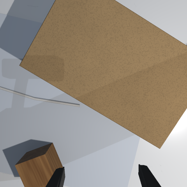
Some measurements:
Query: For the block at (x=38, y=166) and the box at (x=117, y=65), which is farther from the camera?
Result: the block
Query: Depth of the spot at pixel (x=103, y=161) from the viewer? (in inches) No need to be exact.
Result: 14 inches
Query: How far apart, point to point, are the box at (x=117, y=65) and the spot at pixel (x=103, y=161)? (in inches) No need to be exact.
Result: 7 inches
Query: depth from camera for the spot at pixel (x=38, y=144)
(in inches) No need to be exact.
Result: 14 inches
